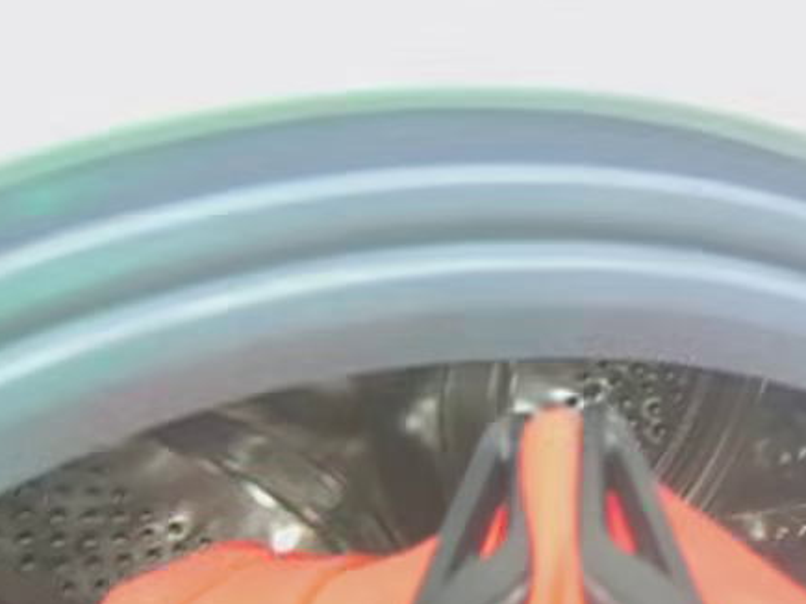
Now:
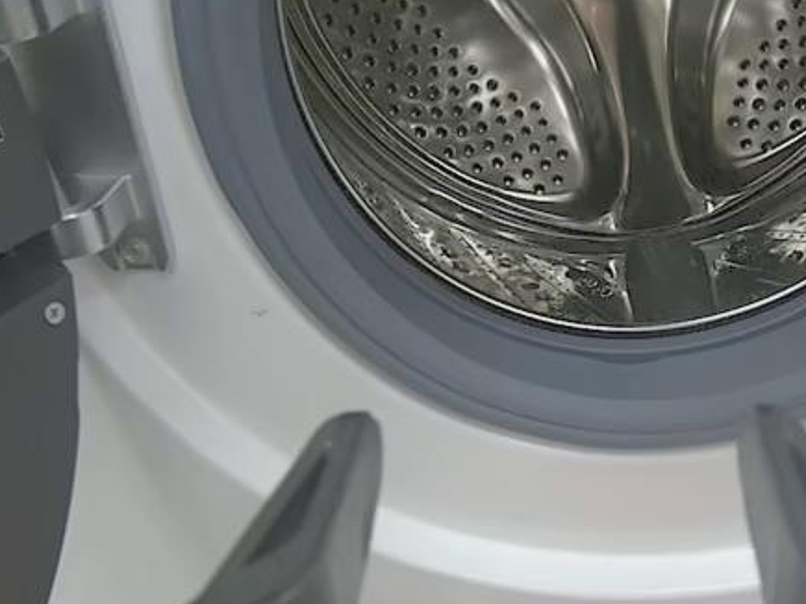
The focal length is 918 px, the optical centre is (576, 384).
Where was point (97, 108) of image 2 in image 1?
out of view
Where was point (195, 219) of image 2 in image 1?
out of view
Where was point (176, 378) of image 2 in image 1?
out of view
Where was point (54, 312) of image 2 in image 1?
out of view
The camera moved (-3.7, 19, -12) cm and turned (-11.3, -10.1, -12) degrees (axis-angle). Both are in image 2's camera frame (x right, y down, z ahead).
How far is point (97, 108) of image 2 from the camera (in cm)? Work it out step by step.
Match in image 1: out of view, so can't triangulate
Estimated depth: about 33.2 cm
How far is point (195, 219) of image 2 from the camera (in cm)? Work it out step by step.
Match in image 1: out of view, so can't triangulate
Estimated depth: about 36.6 cm
